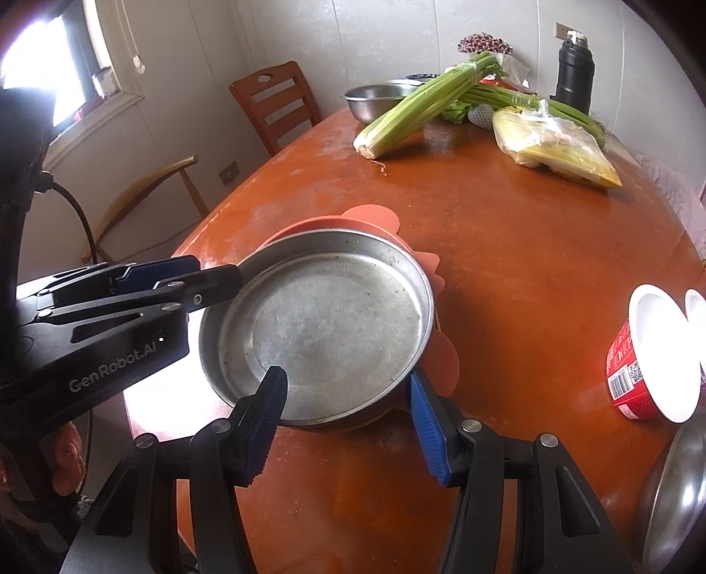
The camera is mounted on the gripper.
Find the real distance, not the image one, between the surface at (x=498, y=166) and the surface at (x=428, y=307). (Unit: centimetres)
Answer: 30.4 centimetres.
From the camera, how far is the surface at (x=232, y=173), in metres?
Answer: 1.069 metres.
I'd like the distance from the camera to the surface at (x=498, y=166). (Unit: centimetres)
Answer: 30.3 centimetres.
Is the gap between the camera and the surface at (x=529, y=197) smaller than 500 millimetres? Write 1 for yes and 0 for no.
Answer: 1
